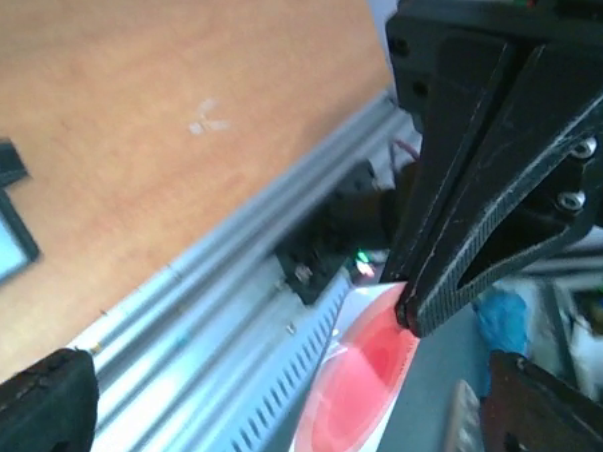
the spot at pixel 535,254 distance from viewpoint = 15.4 centimeters.
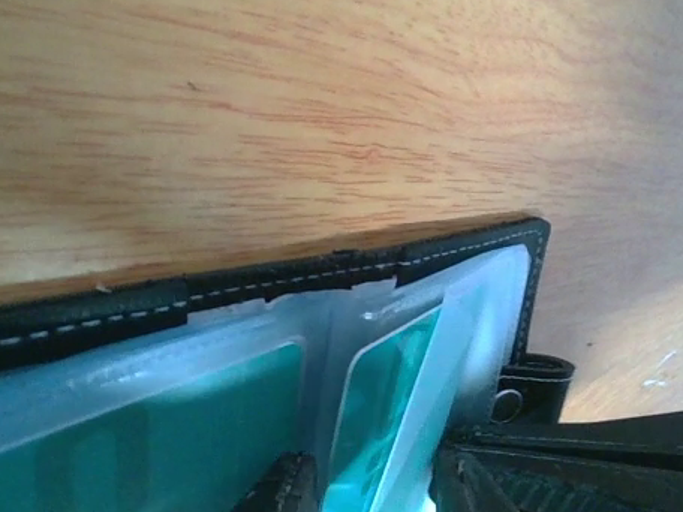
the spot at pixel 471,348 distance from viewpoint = 12.9 centimeters.
